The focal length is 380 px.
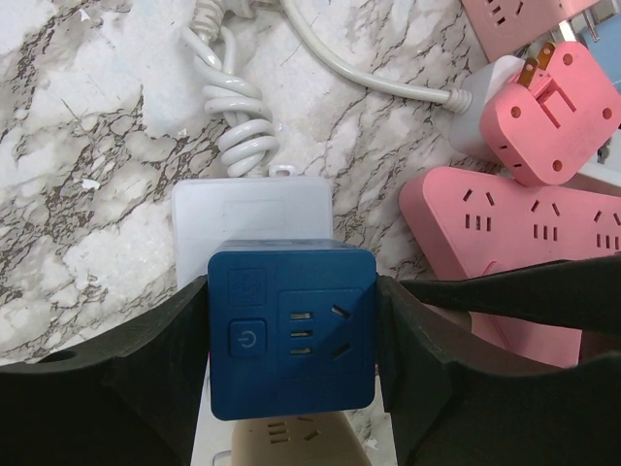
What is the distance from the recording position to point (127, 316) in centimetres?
20.7

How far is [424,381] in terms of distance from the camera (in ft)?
0.275

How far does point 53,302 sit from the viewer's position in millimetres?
200

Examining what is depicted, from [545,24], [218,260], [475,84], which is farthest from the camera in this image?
[475,84]

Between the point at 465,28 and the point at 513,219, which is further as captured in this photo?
the point at 465,28

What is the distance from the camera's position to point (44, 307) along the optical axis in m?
0.199

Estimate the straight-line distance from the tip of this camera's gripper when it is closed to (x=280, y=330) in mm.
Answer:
23

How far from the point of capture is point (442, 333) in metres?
0.090

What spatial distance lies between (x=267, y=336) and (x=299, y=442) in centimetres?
5.6

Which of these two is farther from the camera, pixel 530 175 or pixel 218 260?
pixel 530 175

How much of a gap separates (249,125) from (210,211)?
0.152 ft

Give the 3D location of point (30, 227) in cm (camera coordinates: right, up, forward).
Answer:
(-14.8, 0.5, 19.6)

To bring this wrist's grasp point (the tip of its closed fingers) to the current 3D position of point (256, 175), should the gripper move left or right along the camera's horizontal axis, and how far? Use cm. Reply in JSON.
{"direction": "left", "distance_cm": 2.3}

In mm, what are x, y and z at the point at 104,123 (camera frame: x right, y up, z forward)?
(-110, 60, 199)

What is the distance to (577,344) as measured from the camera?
206 millimetres

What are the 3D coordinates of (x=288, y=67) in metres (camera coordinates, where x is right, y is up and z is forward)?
(-0.014, 0.096, 0.213)

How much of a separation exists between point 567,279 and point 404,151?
0.445 feet

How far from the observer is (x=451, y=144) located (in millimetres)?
232

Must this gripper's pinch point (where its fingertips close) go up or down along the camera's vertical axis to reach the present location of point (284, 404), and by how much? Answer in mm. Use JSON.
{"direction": "down", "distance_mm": 39}

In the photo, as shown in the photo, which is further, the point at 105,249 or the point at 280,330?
the point at 105,249

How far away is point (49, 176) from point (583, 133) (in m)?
0.280

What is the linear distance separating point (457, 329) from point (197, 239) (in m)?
0.129

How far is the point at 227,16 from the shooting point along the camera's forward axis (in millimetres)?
206

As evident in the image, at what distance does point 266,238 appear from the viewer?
18.7 cm

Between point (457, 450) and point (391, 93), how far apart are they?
0.650 feet

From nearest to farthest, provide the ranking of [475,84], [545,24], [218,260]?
[218,260], [545,24], [475,84]

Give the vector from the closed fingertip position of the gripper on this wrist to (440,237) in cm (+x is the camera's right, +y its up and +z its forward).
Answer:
(7.4, 1.9, 5.2)
